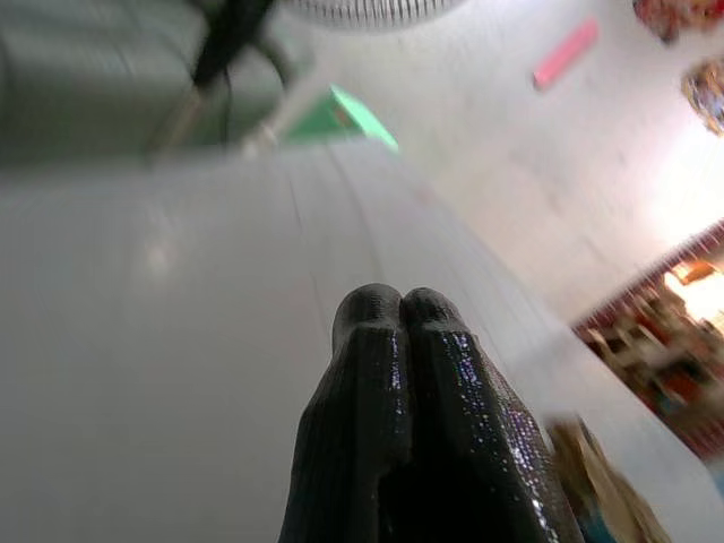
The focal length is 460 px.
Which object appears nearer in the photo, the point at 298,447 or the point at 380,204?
the point at 298,447

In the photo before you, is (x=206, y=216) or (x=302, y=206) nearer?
(x=206, y=216)

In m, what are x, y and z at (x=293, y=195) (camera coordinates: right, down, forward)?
(-0.051, -0.055, 0.335)

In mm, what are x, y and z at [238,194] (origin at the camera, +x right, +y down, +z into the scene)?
(-76, -47, 281)

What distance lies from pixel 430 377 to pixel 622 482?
28.9 centimetres

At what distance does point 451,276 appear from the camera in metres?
0.466

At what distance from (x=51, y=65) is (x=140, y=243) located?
2.929 ft

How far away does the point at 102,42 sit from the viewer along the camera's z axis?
3.073 feet

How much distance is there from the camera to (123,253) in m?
0.183

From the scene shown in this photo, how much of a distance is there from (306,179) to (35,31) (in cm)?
81.7

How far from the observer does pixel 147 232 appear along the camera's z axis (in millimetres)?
202

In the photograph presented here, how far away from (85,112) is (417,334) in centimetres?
106.1

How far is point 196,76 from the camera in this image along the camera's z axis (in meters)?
0.650

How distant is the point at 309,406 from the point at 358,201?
1.187 feet

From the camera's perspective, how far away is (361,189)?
45.1 cm

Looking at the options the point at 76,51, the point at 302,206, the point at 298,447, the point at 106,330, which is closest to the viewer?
the point at 298,447

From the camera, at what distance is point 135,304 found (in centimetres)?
17.1

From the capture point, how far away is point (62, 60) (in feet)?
2.821

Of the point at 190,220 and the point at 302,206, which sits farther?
the point at 302,206

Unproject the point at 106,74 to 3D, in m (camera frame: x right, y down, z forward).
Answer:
(-0.513, -0.395, 0.916)

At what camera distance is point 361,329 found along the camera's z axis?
0.073 m

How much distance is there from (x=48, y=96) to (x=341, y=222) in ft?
2.633

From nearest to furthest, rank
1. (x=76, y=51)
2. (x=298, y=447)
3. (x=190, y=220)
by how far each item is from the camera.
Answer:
(x=298, y=447) → (x=190, y=220) → (x=76, y=51)
